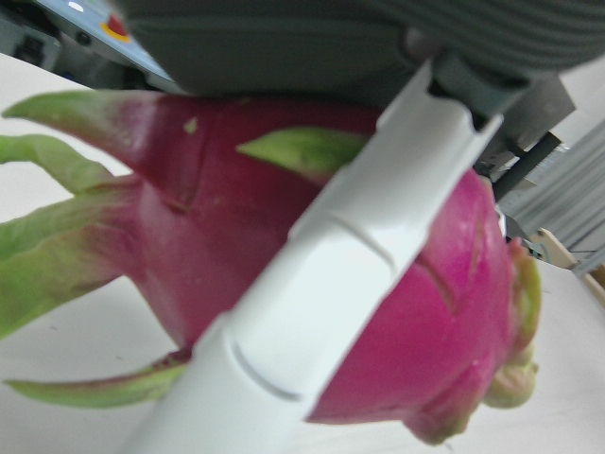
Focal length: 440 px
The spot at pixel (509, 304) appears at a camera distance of one hundred sixteen millimetres.
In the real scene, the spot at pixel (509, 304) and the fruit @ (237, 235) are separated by seventy-five millimetres, point to point.
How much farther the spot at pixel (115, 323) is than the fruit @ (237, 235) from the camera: one hundred ninety-four millimetres.
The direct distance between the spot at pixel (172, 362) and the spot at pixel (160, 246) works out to thirty-one millimetres.
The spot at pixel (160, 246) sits one hundred four millimetres from the camera.
